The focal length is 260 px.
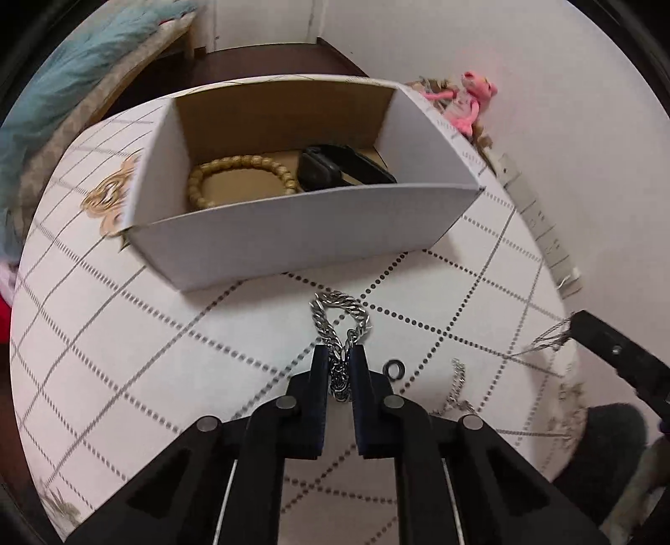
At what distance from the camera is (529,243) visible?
0.219 meters

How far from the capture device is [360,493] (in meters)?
0.111

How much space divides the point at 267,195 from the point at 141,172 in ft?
0.320

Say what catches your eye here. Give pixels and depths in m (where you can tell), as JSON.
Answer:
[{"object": "white cardboard box", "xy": [301, 234], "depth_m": 0.121}, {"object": "black ring", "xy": [394, 369]}, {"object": "black watch", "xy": [335, 165], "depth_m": 0.155}, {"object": "wooden bead bracelet", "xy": [234, 176]}, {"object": "thick silver chain bracelet", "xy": [339, 318]}]

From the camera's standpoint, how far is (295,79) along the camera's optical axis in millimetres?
137

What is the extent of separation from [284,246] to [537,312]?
0.740 feet

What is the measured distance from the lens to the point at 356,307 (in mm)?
156

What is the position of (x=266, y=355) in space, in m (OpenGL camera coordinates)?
(-0.039, -0.039, -0.136)

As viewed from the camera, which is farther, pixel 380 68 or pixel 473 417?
pixel 380 68

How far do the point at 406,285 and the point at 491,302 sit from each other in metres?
0.078

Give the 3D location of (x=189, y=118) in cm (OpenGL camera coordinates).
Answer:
(-10.7, 12.1, -13.5)

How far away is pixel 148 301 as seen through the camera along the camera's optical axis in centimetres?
13.2

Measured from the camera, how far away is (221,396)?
0.121 meters

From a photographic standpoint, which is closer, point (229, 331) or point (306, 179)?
point (229, 331)

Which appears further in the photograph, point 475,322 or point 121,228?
point 475,322

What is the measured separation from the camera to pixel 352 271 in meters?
0.166

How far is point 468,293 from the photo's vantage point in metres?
0.177

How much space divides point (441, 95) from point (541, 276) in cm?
72.5
